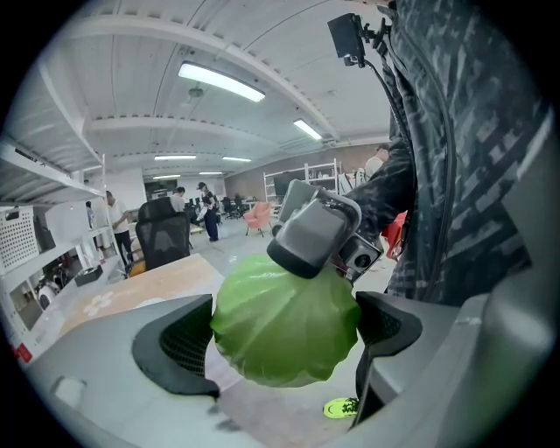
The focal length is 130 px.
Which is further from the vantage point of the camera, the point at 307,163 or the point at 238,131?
the point at 307,163

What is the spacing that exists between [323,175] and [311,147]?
44.14 inches

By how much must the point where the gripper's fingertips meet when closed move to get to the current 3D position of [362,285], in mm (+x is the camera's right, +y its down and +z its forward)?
(919, 659, 1206)

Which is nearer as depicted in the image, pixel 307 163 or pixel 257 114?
pixel 257 114

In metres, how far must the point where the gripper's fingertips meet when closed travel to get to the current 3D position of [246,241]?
3.068

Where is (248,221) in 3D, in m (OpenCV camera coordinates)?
(-0.885, -0.069, 3.398)

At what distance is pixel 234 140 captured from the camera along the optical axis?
137.56 inches

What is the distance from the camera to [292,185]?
0.150 metres

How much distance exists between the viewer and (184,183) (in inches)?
185.12

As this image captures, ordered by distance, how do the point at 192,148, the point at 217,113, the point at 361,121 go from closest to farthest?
the point at 217,113 → the point at 361,121 → the point at 192,148

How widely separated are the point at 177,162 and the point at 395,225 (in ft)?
20.744

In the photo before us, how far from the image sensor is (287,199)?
0.157m

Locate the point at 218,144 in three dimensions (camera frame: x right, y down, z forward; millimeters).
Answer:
(-2051, -2545, 3596)

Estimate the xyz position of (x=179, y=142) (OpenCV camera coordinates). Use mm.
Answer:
(-2880, -2310, 2787)

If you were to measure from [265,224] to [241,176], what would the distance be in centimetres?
321.5

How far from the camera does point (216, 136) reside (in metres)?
3.077

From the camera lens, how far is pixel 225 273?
183.1 centimetres

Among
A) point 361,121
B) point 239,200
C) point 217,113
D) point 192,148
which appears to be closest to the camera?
point 217,113

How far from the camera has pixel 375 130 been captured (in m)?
2.923

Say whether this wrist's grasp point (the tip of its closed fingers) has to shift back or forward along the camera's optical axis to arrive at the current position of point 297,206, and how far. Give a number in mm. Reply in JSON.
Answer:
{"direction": "forward", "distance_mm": 45}

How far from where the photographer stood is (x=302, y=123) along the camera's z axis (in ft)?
7.665

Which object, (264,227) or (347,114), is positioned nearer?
(347,114)

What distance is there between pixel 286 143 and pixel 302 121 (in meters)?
2.043

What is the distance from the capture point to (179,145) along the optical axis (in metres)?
2.969

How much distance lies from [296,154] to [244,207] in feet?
9.512

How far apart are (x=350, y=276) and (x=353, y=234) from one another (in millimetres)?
45

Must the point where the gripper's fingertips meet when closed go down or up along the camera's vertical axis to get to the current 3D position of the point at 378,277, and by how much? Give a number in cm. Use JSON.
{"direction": "down", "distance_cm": 61.9}
